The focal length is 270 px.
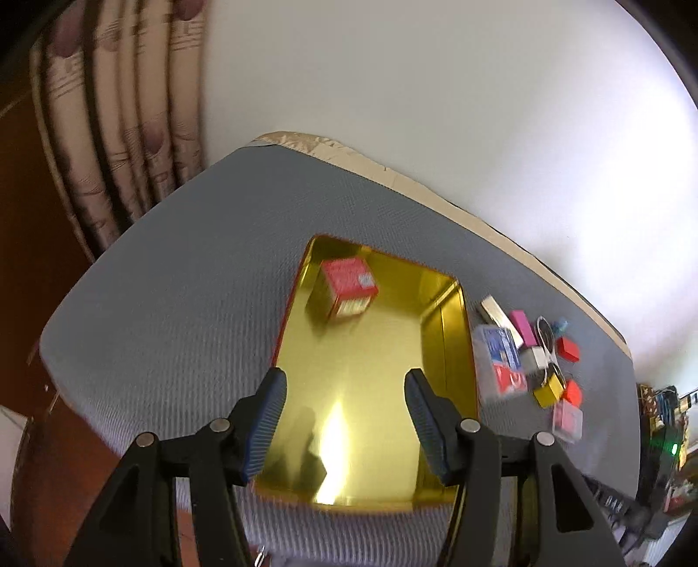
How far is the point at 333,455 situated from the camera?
209mm

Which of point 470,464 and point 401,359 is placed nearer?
point 470,464

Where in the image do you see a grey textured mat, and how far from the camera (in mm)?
(174, 314), 241 mm

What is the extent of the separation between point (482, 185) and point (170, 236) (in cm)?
56.9

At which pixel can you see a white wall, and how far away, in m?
(436, 87), 0.358 m

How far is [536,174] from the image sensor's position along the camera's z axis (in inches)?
15.69

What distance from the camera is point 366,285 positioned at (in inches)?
10.17

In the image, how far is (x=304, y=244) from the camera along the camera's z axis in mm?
339

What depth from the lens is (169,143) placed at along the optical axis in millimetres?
490

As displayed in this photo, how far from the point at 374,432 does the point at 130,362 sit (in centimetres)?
25.2

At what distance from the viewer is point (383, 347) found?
28.2 centimetres

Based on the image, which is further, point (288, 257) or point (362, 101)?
point (362, 101)

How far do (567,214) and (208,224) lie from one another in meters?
0.692

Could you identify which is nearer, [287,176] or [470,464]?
[470,464]

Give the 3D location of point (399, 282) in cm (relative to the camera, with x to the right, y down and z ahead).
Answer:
(6.3, -1.9, 30.6)

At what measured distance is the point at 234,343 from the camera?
245 mm

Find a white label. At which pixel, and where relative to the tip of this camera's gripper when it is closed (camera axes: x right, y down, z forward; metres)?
(366, 279), offset (0.021, -0.054, 0.131)

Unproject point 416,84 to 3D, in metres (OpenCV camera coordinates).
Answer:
(0.131, -0.397, 0.365)

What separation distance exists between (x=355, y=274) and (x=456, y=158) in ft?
1.270

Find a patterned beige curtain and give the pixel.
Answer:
[126,122]

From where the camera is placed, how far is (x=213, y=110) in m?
0.509
